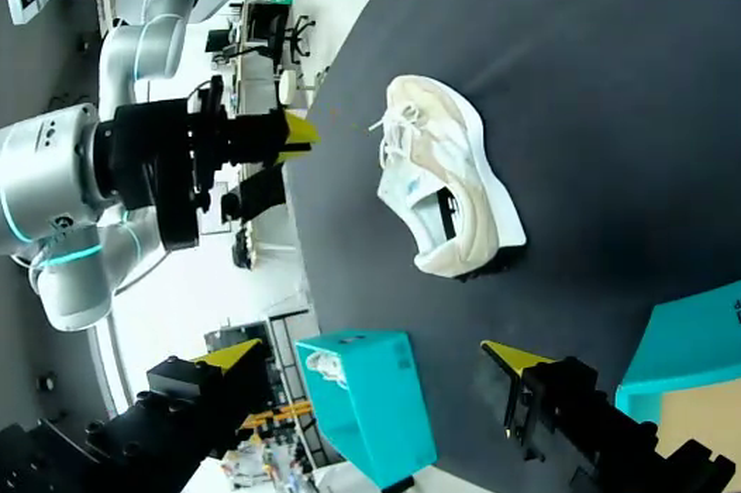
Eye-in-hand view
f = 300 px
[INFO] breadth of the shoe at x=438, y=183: 132 mm
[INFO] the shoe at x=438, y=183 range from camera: 292 mm
